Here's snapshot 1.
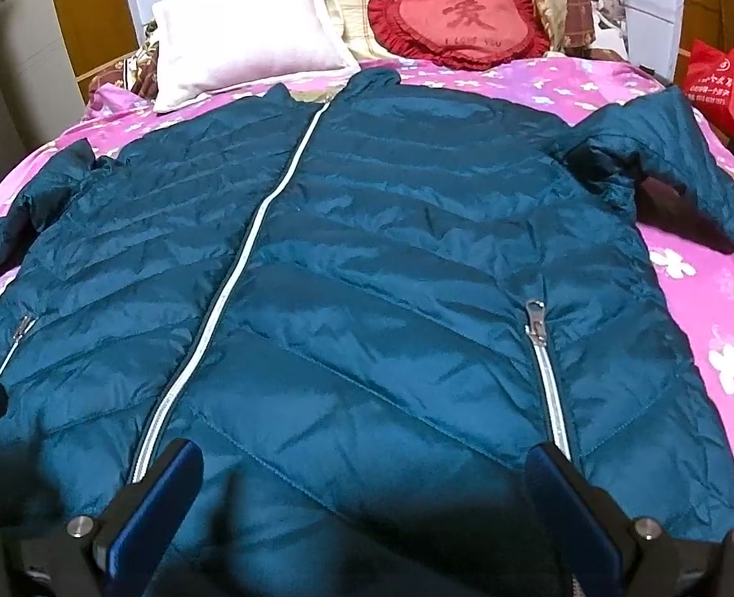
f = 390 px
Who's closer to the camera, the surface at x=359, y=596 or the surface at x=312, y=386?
the surface at x=359, y=596
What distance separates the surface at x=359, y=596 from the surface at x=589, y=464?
10.2 cm
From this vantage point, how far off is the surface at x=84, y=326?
19.8 cm
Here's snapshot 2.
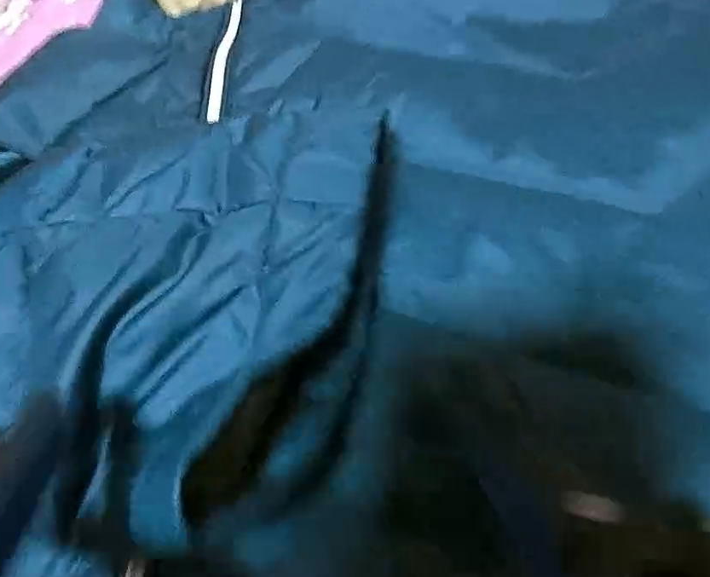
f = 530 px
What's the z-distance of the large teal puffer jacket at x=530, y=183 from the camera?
14.6 cm
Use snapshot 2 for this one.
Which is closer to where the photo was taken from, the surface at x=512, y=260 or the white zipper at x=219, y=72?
the surface at x=512, y=260
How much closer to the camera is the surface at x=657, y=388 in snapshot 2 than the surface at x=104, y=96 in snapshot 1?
58.8 cm
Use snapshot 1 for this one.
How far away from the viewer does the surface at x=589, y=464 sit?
12.8 cm
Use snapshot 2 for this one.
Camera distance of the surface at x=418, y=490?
11.5 cm
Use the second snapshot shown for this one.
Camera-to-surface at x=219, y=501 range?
11.8 cm
